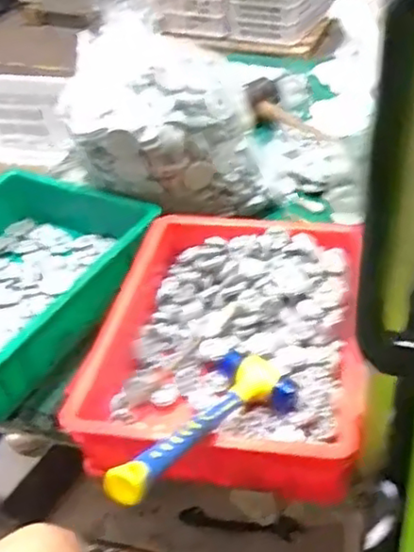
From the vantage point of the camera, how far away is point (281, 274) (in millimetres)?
785

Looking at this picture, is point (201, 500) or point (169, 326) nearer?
point (169, 326)

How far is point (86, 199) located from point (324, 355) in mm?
432

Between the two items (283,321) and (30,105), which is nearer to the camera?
(283,321)

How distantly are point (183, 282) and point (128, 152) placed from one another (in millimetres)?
189

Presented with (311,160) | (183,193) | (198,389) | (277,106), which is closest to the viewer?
(198,389)

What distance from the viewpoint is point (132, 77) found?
0.879m

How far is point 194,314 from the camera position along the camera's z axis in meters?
0.790

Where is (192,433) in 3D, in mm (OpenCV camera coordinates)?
(-11, 131, 532)

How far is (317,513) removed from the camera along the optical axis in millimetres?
850

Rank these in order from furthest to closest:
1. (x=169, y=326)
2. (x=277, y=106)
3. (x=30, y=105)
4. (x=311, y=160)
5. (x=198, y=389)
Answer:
(x=30, y=105), (x=277, y=106), (x=311, y=160), (x=169, y=326), (x=198, y=389)

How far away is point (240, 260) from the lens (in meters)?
0.806

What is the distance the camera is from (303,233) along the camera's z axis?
2.644ft

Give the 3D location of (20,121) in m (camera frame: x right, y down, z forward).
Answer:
(-0.509, -0.421, 1.787)

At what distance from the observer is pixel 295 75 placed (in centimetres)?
133.2

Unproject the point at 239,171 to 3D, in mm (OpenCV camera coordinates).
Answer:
(46, -150, 921)

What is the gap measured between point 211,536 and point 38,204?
0.540m

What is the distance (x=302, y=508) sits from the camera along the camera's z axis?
2.828ft

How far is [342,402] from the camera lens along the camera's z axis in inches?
25.90

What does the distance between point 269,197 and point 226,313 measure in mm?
270

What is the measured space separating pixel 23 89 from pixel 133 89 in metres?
0.966

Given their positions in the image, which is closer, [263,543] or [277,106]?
[263,543]

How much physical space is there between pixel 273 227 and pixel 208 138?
0.152 m
